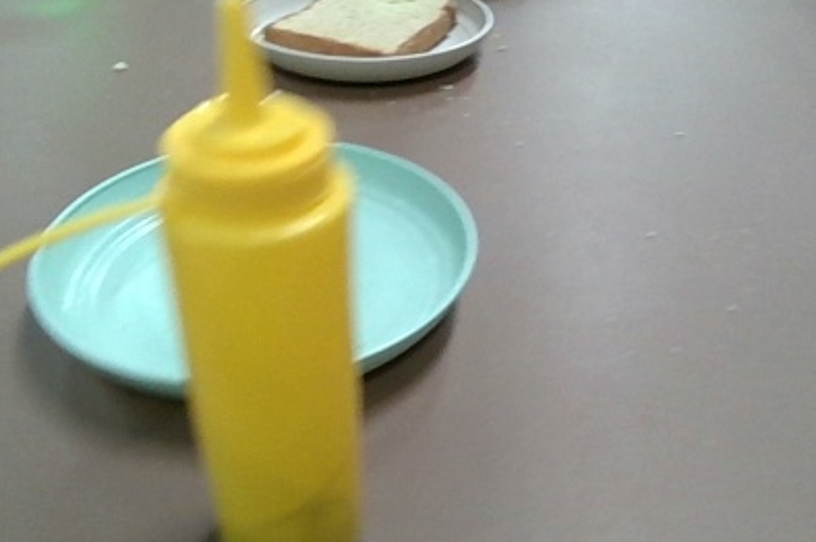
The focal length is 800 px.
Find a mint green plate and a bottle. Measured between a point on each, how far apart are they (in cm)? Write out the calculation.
Mint green plate: at (100, 288), depth ≈ 35.9 cm
Bottle: at (255, 189), depth ≈ 17.0 cm
Gap in the image plane ≈ 11.8 cm
Depth gap = 35.9 - 17.0 = 18.9 cm
Straight-line distance = √(gap in the image plane² + depth gap²) = √(11.8² + 18.9²) = 22.3 cm
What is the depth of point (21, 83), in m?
0.56
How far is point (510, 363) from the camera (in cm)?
34.7
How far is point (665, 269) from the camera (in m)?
0.41
